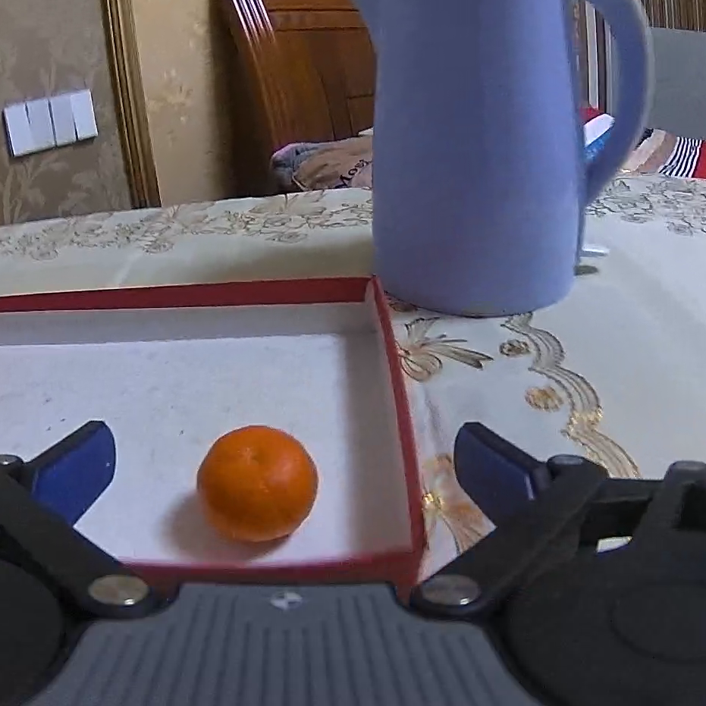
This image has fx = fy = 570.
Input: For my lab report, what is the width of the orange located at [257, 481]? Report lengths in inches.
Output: I'd put it at 1.7 in.
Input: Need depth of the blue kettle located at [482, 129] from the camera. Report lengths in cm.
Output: 30.8 cm.
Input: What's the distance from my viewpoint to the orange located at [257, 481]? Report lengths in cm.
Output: I'd estimate 18.4 cm.
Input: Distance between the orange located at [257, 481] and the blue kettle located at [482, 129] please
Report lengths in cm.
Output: About 23.8 cm.
